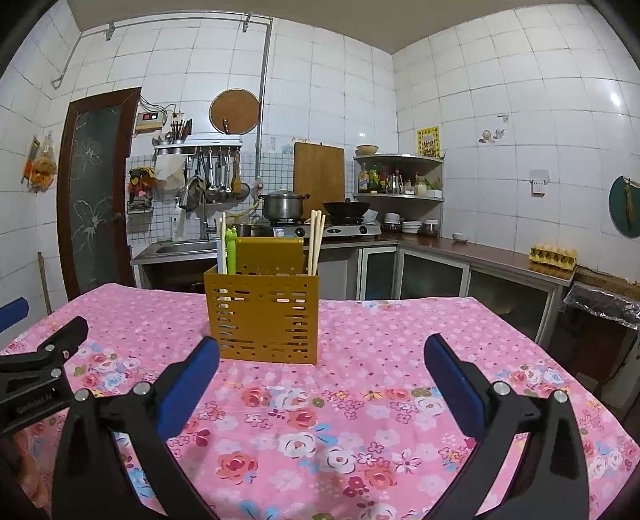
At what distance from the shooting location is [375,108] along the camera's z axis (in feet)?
6.459

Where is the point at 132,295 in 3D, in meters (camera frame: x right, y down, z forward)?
(-0.474, 0.089, 0.495)

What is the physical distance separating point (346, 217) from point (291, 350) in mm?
1323

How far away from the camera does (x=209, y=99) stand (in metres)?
1.347

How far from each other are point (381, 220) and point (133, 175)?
192.7 cm

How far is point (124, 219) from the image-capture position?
1.263 metres

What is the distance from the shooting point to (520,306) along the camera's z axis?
878 mm

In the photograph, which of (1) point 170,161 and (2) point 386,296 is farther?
(2) point 386,296

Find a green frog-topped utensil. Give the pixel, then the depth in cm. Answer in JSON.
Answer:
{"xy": [230, 251], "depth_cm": 35.6}

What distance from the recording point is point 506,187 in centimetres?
129.1

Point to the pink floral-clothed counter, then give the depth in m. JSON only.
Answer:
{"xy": [360, 402], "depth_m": 0.252}

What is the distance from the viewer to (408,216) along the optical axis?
2108mm

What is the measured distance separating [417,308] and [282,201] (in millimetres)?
1061

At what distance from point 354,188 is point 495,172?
115.7 cm

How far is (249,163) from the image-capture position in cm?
157.8

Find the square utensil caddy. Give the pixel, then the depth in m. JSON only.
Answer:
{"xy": [262, 317], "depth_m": 0.313}

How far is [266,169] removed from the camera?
165.5 cm

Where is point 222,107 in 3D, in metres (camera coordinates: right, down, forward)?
(-0.673, -1.061, 1.390)

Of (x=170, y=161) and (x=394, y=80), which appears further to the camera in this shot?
(x=394, y=80)

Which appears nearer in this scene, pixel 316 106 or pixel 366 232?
pixel 366 232
